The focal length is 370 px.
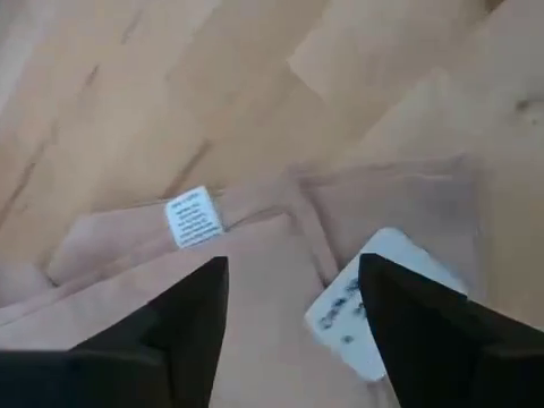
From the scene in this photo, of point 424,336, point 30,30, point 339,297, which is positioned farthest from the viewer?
point 30,30

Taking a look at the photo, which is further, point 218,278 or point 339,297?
point 339,297

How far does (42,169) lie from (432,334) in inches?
8.83

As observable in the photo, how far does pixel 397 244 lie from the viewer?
13.5cm

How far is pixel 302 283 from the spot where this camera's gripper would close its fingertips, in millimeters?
44

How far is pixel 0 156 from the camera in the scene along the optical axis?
0.228 m

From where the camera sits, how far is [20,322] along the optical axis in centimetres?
23.1

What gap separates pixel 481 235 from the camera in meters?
0.124

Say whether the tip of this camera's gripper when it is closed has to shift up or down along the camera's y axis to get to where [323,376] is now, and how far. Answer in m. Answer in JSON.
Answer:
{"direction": "down", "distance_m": 0.051}

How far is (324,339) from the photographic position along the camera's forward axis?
14.9cm

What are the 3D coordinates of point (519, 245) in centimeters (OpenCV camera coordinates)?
(8.0, 1.3, 12.0)

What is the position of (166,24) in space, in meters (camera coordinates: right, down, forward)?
(-0.050, -0.084, 0.170)

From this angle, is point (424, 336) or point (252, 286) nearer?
point (424, 336)

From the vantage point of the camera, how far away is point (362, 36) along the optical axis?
13.6 cm

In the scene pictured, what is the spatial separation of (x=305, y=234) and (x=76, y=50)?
160mm

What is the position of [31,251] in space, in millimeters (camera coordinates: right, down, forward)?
(-150, 29, 222)

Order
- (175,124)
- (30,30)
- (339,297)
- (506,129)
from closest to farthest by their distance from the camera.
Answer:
(506,129)
(339,297)
(175,124)
(30,30)

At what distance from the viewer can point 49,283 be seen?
8.56 inches

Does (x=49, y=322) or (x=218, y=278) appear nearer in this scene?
(x=218, y=278)

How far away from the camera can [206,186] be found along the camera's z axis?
167 millimetres

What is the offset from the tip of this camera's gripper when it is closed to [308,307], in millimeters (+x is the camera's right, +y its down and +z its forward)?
(8, 22, 41)

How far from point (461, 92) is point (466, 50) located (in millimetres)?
14

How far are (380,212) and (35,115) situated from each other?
7.98 inches

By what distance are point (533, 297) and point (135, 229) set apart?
0.554 ft

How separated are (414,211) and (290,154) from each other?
5.2cm

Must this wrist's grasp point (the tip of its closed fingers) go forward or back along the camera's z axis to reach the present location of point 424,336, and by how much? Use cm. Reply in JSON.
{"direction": "back", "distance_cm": 3.8}

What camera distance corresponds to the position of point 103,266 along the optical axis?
19.7cm
